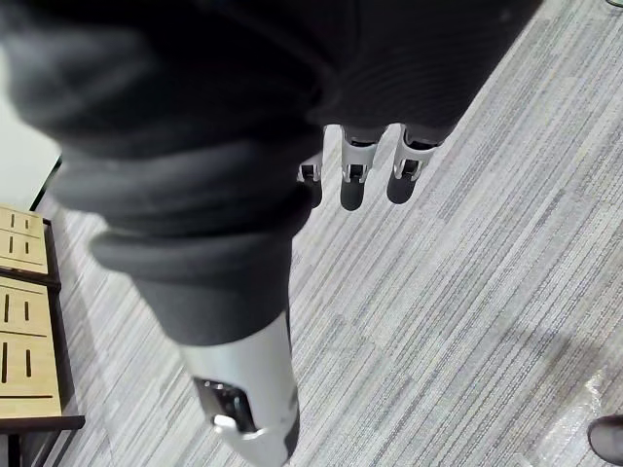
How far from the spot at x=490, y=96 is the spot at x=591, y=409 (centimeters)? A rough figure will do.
~60cm
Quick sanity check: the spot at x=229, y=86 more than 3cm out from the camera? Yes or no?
Yes.
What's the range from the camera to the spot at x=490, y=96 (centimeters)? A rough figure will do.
Estimated at 62cm.
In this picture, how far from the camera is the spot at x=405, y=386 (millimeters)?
Looks like 572mm.
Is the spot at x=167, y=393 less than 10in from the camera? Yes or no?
No.
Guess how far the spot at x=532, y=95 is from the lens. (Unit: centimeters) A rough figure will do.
58cm from the camera.
